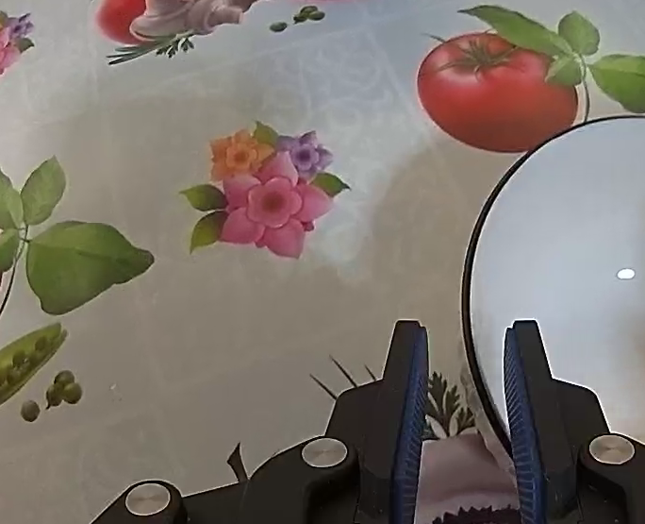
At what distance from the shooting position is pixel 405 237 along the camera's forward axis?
0.20m

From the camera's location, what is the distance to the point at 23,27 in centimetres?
25.6

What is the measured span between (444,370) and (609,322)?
2.13 inches

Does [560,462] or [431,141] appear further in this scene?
[431,141]

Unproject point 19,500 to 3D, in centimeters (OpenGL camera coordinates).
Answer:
(-10.6, -8.1, -16.5)

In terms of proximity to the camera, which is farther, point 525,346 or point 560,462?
point 525,346

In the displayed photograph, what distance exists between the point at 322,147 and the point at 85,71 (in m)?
0.12

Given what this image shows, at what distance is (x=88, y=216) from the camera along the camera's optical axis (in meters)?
0.21

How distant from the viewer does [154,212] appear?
0.681 ft

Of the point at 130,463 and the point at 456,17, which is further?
the point at 456,17

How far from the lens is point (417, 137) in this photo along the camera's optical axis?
0.709 ft

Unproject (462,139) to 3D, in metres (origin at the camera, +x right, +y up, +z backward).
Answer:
(0.054, 0.047, -0.216)

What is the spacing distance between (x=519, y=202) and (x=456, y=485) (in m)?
0.09

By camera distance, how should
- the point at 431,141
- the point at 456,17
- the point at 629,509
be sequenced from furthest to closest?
the point at 456,17
the point at 431,141
the point at 629,509

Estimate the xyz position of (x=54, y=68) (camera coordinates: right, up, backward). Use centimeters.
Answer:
(-13.1, 8.4, -24.2)

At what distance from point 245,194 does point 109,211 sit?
0.175 feet

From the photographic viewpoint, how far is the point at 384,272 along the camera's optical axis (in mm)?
194

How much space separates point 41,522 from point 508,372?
157 mm

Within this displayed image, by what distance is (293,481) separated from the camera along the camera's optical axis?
81 mm

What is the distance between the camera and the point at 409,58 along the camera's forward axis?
0.23 meters

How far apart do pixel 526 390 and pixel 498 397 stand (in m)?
0.03

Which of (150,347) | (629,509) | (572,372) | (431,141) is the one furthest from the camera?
(431,141)

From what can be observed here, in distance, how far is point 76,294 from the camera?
0.20 meters
